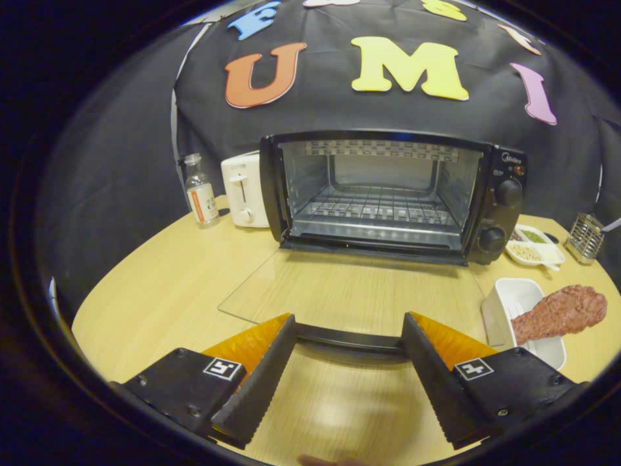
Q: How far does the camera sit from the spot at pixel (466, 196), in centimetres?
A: Roughly 21.6cm from the viewpoint.
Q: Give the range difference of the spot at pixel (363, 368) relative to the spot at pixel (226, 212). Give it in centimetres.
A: Estimated -40.6cm.
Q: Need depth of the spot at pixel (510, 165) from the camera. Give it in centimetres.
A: 14.2cm, roughly.
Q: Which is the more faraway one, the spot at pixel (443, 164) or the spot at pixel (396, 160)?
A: The spot at pixel (396, 160) is further away.
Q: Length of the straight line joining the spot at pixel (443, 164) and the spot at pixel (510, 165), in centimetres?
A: I get 21.3cm.
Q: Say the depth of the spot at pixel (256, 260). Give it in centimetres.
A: Roughly 33.2cm from the viewpoint.
